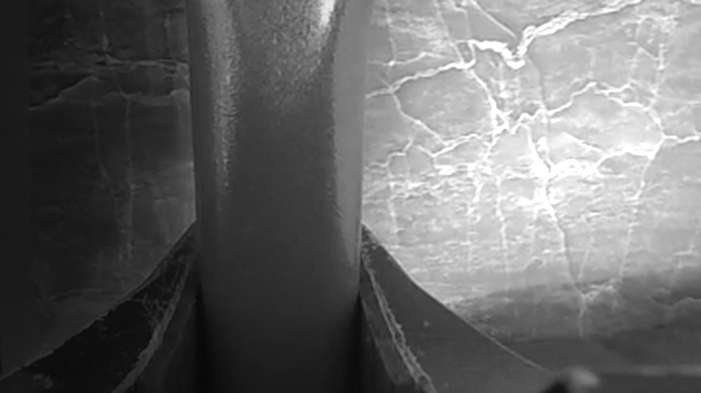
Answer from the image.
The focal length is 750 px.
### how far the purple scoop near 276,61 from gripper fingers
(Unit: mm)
62

